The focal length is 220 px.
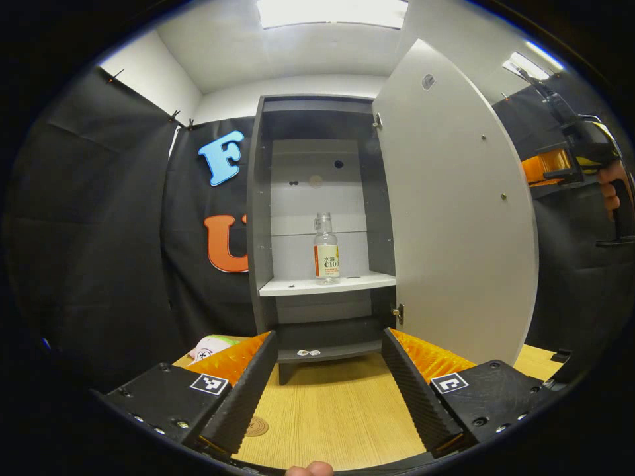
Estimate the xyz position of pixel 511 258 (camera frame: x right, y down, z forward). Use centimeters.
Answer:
(22.6, 2.7, 17.0)

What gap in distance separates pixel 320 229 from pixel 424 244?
25.5 cm

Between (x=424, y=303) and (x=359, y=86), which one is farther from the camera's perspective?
(x=359, y=86)

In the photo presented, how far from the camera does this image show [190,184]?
2.977 feet

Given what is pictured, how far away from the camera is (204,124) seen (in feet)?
3.119

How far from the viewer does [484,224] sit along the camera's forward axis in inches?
8.51

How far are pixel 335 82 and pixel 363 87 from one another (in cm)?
25.7

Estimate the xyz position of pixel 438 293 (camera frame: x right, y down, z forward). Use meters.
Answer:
(0.214, 0.115, 0.323)

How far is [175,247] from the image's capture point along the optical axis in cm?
84.5

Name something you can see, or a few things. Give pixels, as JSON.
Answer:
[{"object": "wooden table", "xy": [337, 410]}]

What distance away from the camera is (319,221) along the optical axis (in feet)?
1.733

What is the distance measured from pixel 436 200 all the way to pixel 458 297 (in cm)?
19.0

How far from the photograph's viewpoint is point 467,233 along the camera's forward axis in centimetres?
25.1

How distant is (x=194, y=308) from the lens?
853 mm

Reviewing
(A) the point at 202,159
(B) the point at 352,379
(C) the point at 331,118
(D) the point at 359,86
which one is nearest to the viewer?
(B) the point at 352,379

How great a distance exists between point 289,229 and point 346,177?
30.5cm

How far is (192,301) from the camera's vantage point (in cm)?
85.6

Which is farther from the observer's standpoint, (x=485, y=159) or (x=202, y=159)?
(x=202, y=159)
